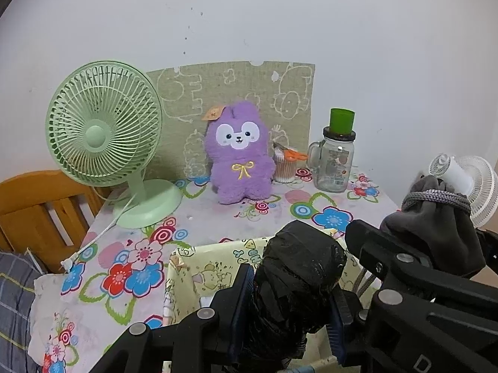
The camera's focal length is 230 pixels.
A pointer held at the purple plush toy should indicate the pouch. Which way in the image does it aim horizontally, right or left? right
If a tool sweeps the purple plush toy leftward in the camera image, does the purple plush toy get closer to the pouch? no
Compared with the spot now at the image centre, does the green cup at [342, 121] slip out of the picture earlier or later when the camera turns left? earlier
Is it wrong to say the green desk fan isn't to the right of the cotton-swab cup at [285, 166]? no
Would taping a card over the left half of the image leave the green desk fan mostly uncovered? no
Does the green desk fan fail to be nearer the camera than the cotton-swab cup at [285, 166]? no
